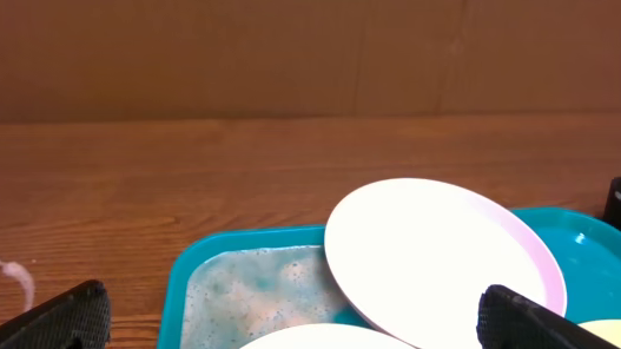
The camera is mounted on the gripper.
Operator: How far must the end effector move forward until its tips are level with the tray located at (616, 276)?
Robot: 18.4 centimeters
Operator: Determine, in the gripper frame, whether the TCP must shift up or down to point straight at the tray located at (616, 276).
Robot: down
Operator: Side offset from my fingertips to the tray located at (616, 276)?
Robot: 28.0 centimeters right
